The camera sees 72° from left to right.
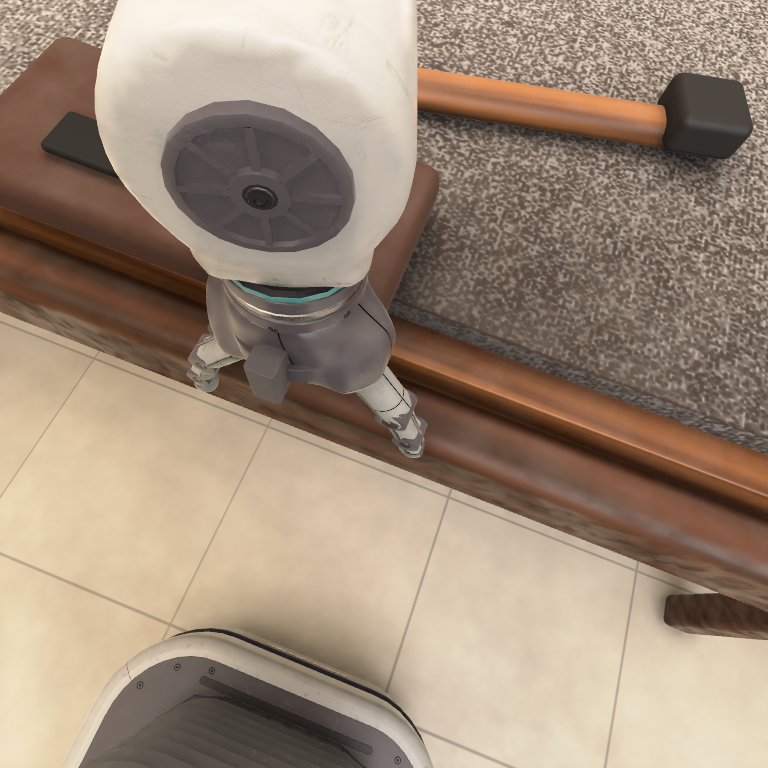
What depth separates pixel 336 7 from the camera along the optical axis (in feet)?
0.34

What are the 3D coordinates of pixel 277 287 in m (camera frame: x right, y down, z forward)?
(-0.037, -0.034, 0.183)

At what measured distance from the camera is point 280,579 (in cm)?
97.7

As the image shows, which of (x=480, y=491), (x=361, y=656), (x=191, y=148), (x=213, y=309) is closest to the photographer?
(x=191, y=148)

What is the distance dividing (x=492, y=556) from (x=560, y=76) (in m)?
0.83

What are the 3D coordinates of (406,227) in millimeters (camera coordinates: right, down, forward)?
(15, -101, 338)

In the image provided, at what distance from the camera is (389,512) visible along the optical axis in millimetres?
1044

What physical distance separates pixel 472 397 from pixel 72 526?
91.4 cm

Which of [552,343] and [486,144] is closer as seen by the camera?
[552,343]

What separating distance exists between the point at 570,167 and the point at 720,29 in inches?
10.68

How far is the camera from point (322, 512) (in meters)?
1.03

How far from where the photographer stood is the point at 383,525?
1033 millimetres

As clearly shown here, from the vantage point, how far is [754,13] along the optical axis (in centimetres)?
54.1

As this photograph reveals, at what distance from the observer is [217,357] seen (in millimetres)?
289

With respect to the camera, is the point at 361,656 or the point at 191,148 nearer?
the point at 191,148

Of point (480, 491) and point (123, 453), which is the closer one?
point (480, 491)

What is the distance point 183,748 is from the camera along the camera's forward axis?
0.45 m

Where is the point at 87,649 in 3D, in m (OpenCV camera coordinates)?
(-0.513, 0.460, 0.905)

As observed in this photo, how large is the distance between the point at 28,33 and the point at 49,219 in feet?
0.73

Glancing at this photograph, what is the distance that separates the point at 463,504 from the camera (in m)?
1.06

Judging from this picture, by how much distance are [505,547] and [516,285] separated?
2.561 feet

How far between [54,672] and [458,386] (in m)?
0.93

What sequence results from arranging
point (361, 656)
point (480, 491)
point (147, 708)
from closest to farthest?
1. point (480, 491)
2. point (147, 708)
3. point (361, 656)
